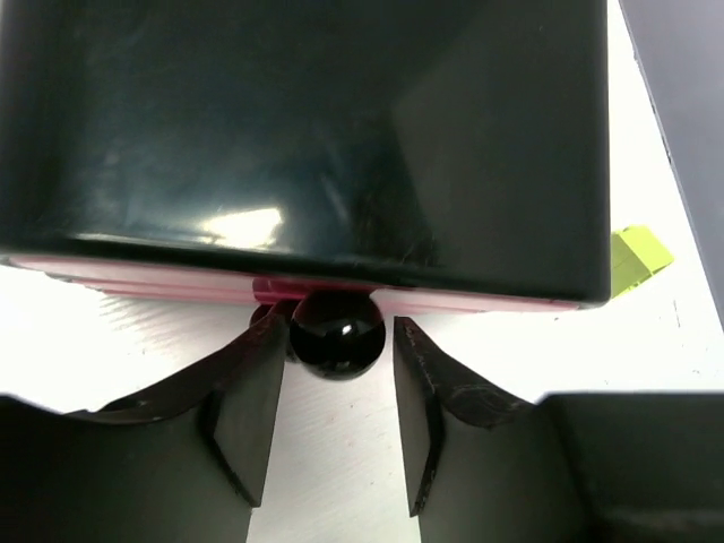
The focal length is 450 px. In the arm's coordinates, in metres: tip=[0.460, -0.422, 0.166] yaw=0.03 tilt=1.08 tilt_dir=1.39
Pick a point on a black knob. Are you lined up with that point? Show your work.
Black knob: pixel (337, 325)
Spot straight below the gripper: (337, 325)
Offset right in the image ≈ -0.005 m
Offset up in the image ≈ -0.001 m
Image right, in the arm's axes = (cos(yaw), sin(yaw)) = (cos(0.03), sin(0.03)) = (1.000, 0.030)
Image up, in the arm's axes = (-sin(yaw), cos(yaw)) = (-0.030, 1.000)
Move = offset right · image right + offset up · image up = -0.005 · (1.000, 0.030) + (-0.001) · (-0.030, 1.000) = (-0.005, -0.001) m
New position = tip + move = (0.460, -0.422) + (-0.005, -0.001) = (0.455, -0.423) m
Distance to move = √((-0.005)² + (-0.001)²) = 0.005 m
Lined up (within 0.02 m)? 0.005 < 0.02, so yes
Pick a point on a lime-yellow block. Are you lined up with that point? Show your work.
Lime-yellow block: pixel (639, 255)
Spot straight below the gripper: (337, 325)
Offset right in the image ≈ 0.286 m
Offset up in the image ≈ 0.063 m
Image right, in the arm's axes = (cos(yaw), sin(yaw)) = (cos(0.03), sin(0.03)) = (1.000, 0.030)
Image up, in the arm's axes = (-sin(yaw), cos(yaw)) = (-0.030, 1.000)
Move = offset right · image right + offset up · image up = 0.286 · (1.000, 0.030) + 0.063 · (-0.030, 1.000) = (0.284, 0.072) m
New position = tip + move = (0.460, -0.422) + (0.284, 0.072) = (0.744, -0.350) m
Distance to move = √(0.284² + 0.072²) = 0.293 m
Lined up (within 0.02 m)? 0.293 ≥ 0.02, so no
